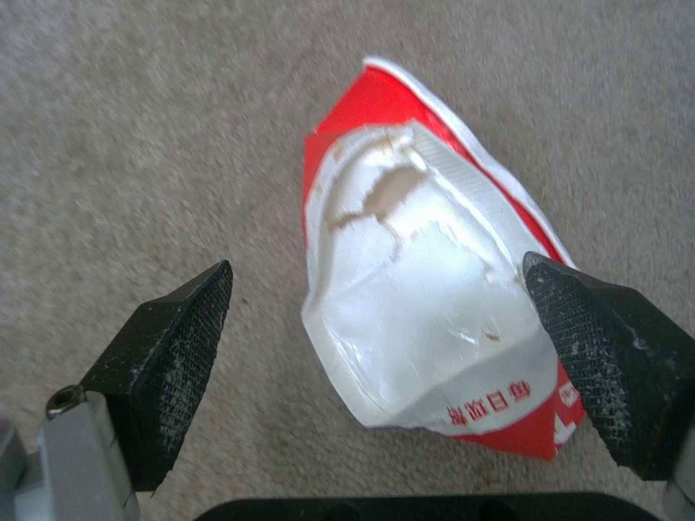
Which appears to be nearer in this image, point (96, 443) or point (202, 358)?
point (96, 443)

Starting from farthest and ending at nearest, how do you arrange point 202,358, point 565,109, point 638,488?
point 565,109, point 638,488, point 202,358

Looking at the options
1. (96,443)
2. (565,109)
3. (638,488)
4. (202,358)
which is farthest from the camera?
(565,109)

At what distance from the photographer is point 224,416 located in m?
0.160

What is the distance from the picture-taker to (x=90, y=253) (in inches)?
7.00

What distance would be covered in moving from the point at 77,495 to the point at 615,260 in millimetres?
235

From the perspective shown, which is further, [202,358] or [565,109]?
[565,109]

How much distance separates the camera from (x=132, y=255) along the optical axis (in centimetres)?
17.9

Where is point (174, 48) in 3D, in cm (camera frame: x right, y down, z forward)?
(-10.8, -10.0, 21.9)

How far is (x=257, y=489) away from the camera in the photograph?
15.3 centimetres

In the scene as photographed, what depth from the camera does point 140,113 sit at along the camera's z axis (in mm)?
203

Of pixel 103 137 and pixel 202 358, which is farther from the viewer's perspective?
pixel 103 137

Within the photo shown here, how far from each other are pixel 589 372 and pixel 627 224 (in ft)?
0.485

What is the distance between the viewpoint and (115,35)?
0.219 metres

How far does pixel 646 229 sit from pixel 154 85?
11.55 inches

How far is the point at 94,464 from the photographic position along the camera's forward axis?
0.200 feet

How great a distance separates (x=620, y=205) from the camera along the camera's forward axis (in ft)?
0.659

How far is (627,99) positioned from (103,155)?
0.319 metres

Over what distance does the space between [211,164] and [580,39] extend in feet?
0.825

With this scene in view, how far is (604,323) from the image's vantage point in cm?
8.6

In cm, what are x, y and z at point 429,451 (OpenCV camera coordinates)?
(3.8, 6.6, 16.2)

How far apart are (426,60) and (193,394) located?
20.1cm

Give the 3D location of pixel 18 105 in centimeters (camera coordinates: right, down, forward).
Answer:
(-18.8, -6.7, 20.0)
